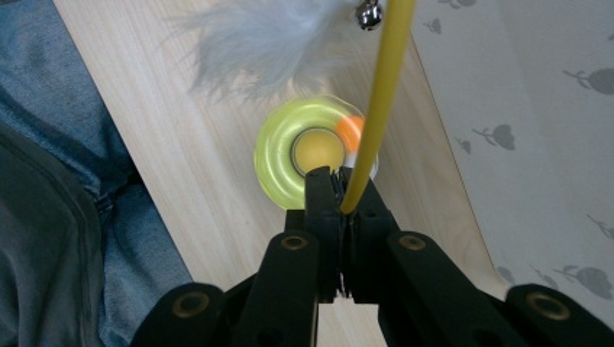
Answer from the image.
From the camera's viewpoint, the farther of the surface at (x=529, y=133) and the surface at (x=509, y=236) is the surface at (x=509, y=236).
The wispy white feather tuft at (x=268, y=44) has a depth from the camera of twenty-eight centimetres.
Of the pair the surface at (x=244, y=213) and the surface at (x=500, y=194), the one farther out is the surface at (x=244, y=213).
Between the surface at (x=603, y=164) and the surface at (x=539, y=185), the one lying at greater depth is the surface at (x=539, y=185).
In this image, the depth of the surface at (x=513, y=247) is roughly twenty-five centimetres.
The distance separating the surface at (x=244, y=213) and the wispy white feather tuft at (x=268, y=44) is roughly fifteen centimetres.
